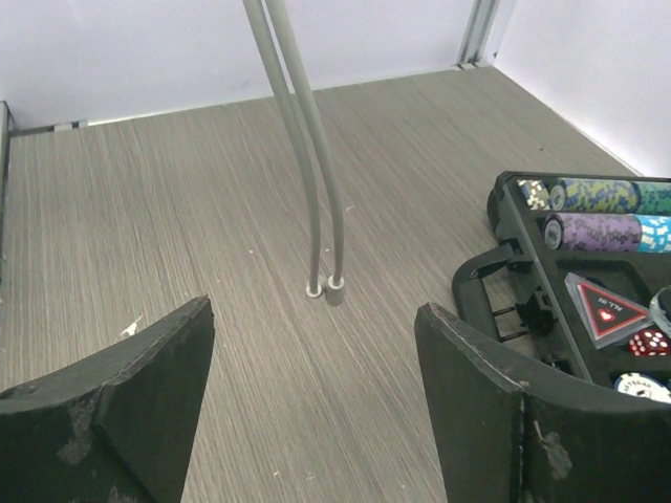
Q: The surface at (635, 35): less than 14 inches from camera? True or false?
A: False.
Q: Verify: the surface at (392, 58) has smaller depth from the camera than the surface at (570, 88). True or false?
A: False.
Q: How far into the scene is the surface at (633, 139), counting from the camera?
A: ~23.4 inches.
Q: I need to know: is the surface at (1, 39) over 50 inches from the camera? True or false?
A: False.
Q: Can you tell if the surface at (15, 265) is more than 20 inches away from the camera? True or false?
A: False.
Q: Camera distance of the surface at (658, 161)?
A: ~22.5 inches.
